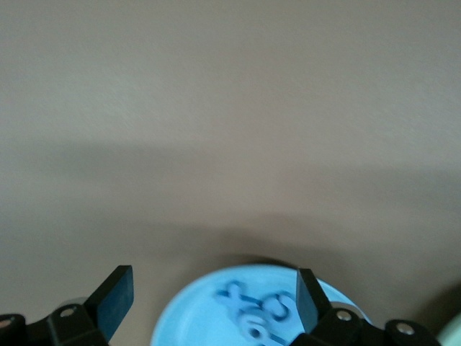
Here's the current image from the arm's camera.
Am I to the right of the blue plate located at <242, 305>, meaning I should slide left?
no
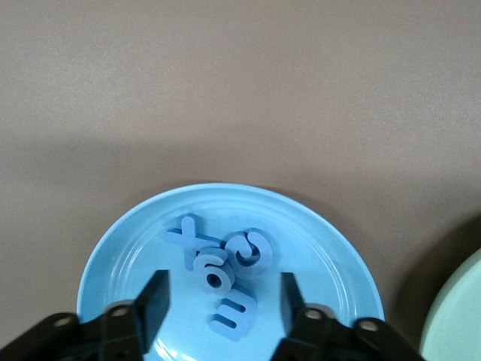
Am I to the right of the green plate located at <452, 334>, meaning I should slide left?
no
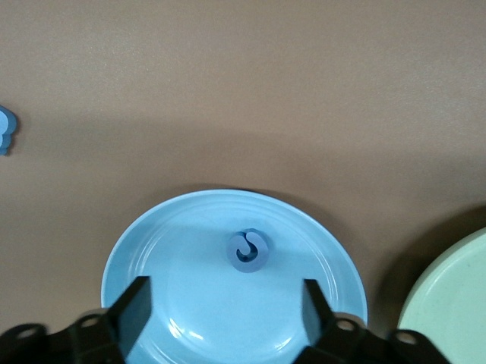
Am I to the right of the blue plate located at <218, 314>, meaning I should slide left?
yes
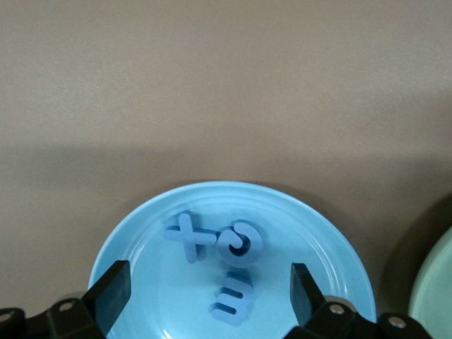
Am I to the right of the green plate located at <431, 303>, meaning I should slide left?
no
